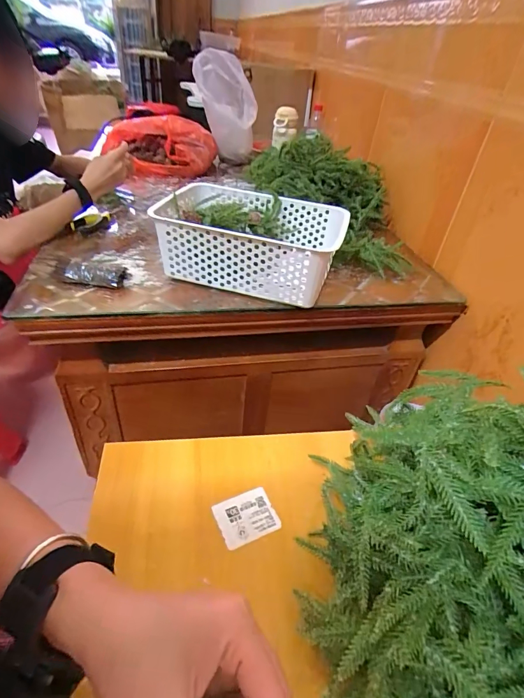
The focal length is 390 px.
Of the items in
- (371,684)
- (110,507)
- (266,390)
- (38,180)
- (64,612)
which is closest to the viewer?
(64,612)

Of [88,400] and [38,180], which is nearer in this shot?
[88,400]

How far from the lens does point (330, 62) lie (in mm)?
1724

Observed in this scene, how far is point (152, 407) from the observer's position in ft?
2.562

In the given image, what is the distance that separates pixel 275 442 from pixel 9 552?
0.908ft

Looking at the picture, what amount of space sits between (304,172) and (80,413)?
74.2 centimetres

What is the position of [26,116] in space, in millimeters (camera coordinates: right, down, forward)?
(-481, -474, 787)

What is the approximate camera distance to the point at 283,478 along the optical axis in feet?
1.381

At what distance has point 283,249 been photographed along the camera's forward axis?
578 mm

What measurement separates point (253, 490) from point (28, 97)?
33.23 inches

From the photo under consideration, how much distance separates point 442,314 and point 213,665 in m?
0.718

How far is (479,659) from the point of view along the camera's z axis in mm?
227

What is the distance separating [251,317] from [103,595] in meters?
0.489

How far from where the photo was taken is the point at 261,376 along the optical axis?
799 mm

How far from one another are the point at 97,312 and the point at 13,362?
97.3 centimetres

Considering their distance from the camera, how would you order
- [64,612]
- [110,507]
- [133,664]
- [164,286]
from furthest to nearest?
[164,286] > [110,507] > [64,612] > [133,664]

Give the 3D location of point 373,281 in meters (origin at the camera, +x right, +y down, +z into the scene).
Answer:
(0.223, -0.135, 0.768)

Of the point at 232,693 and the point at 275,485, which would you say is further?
the point at 275,485

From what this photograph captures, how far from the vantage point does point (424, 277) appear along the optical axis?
816mm

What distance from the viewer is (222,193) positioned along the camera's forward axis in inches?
29.84

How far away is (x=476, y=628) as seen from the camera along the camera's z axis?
23.7cm

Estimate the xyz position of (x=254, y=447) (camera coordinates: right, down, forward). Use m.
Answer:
(-0.009, 0.115, 0.450)

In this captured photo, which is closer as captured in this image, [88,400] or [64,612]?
[64,612]
